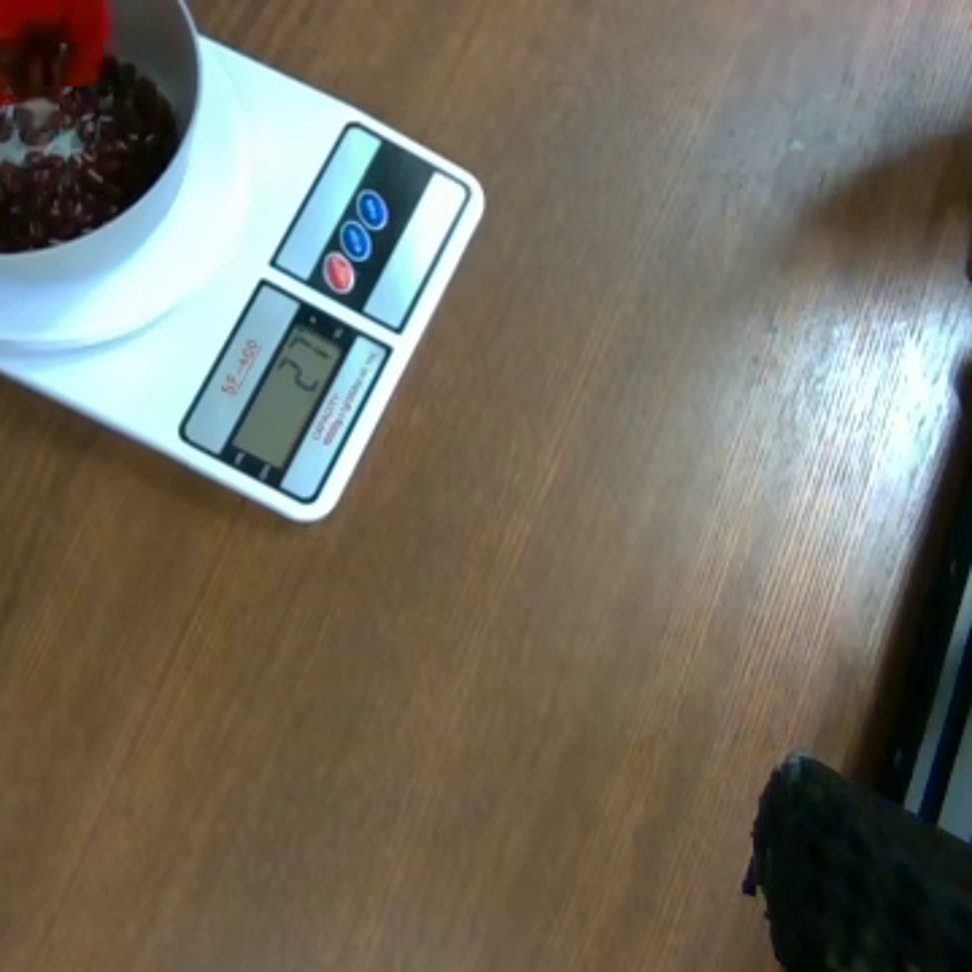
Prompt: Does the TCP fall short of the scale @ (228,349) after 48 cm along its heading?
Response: no

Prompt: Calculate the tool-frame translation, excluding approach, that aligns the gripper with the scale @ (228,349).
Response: left: 4.9 cm, then down: 2.4 cm

